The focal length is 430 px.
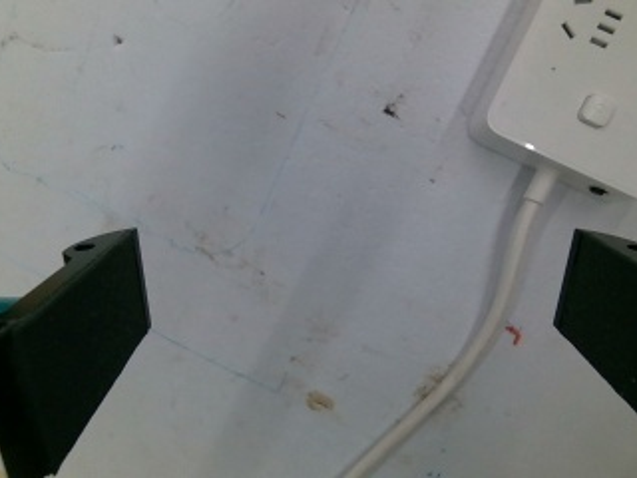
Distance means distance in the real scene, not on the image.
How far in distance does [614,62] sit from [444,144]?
0.079 m

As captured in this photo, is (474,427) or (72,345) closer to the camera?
(72,345)

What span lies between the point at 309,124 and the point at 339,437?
177mm

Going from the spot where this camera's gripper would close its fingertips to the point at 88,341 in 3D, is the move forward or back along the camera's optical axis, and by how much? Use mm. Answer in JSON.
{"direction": "back", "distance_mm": 37}

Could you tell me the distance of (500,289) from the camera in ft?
0.738

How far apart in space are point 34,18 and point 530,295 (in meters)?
0.315

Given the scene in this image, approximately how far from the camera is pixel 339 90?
23.0 cm

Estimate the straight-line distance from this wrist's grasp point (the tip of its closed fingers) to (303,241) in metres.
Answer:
0.128

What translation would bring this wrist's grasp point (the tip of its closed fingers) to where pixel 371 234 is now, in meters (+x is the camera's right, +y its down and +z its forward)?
(0.020, -0.005, 0.124)

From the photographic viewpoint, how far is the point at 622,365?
0.083 metres

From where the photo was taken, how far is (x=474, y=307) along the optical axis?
0.770 feet

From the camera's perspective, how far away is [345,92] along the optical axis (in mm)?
230

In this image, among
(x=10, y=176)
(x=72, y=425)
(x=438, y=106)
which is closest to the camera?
(x=72, y=425)

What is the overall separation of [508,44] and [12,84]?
0.891 ft

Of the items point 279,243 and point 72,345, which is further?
point 279,243

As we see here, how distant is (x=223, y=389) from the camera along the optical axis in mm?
250

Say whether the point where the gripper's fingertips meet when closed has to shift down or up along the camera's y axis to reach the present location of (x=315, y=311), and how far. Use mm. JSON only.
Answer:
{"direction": "down", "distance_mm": 39}

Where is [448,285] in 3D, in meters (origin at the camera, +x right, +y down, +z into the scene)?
(0.071, 0.025, 0.235)

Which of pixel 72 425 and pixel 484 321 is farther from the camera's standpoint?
pixel 484 321

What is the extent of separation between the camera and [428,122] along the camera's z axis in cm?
22.8

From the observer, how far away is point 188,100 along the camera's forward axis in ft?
0.778

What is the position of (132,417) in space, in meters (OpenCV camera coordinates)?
(-0.112, 0.107, 0.257)

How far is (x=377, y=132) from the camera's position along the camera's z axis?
23.1 cm

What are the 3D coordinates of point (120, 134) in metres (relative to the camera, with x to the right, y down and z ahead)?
(-0.112, -0.059, 0.242)

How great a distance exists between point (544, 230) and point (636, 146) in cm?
5.5

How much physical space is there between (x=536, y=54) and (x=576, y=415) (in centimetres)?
18.8

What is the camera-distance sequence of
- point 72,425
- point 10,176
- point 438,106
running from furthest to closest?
point 10,176 → point 438,106 → point 72,425
